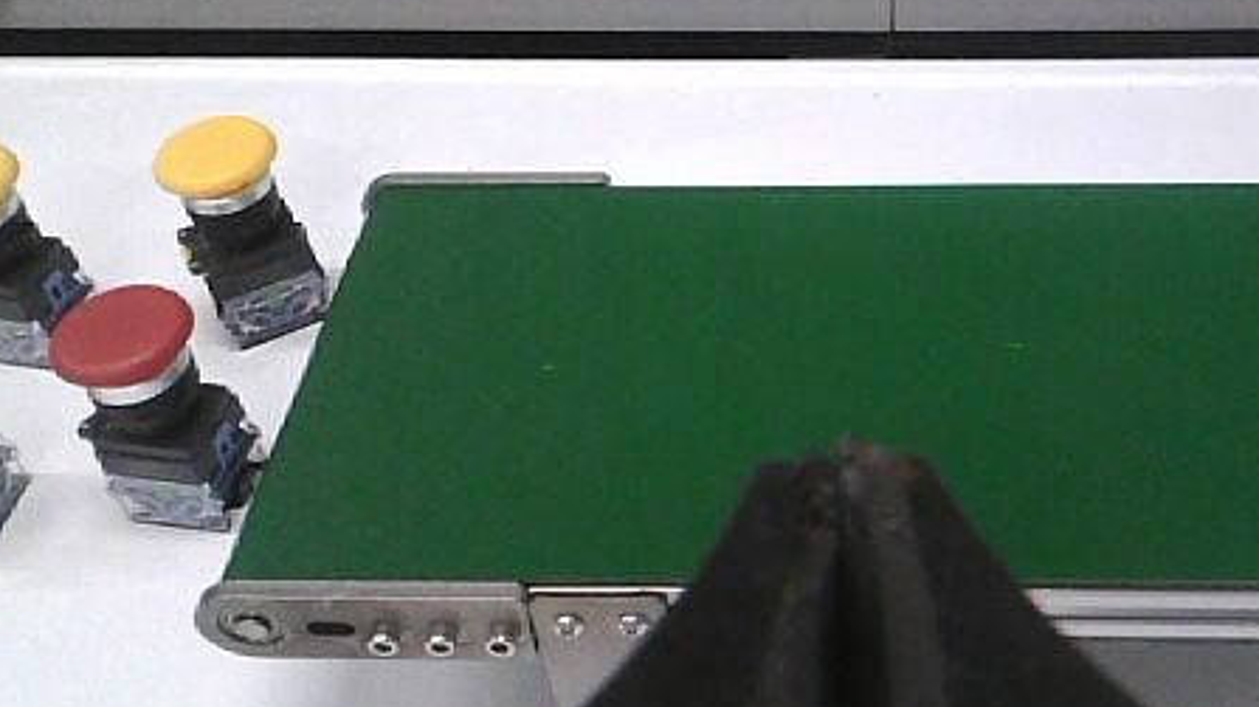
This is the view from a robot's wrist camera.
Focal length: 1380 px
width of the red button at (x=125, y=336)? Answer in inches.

approximately 1.5 inches

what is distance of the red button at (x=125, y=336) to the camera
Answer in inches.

approximately 15.4 inches

